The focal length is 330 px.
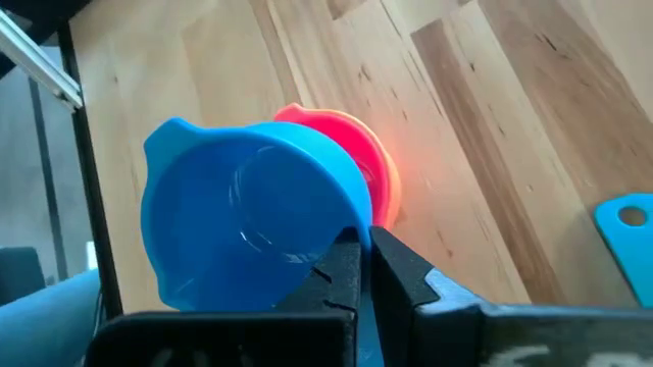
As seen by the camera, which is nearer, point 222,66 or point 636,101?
point 636,101

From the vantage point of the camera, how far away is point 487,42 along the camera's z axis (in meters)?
0.20

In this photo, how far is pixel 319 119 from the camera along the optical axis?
17.5cm

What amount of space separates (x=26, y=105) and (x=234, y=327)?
2.47 metres

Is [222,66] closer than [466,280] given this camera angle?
No

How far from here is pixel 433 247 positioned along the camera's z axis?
20.3 cm

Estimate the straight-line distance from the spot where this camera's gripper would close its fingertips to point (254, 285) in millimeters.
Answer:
51

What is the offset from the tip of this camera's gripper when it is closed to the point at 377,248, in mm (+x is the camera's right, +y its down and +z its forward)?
(1, -2, -22)

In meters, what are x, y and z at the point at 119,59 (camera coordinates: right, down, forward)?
(-0.215, -0.126, 0.330)

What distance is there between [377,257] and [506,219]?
0.449 ft

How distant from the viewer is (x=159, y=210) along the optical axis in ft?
0.36

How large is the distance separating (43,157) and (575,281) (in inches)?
88.28

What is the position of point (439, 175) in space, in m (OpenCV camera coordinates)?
(0.066, -0.005, 0.206)

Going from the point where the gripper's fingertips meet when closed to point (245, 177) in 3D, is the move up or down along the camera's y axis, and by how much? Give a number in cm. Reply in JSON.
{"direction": "up", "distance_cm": 2.1}

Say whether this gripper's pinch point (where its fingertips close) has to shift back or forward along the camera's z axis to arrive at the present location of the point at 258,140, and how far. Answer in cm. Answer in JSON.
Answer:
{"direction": "back", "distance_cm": 1.8}

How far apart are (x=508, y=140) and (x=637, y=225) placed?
0.240 feet

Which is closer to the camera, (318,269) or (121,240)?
(318,269)

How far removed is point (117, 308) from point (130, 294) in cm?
2.1

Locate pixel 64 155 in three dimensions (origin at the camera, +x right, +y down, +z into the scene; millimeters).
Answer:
(-1335, -145, 1628)

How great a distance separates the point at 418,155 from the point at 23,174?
90.89 inches

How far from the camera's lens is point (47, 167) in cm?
167.8

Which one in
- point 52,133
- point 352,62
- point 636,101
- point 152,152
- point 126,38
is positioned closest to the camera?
point 152,152

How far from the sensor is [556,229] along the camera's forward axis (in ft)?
0.59

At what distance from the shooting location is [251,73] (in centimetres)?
26.7

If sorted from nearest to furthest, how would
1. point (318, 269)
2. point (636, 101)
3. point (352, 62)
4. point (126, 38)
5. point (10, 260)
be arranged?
point (318, 269), point (636, 101), point (352, 62), point (126, 38), point (10, 260)

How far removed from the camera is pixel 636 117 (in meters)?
0.17

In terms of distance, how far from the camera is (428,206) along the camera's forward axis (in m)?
0.21
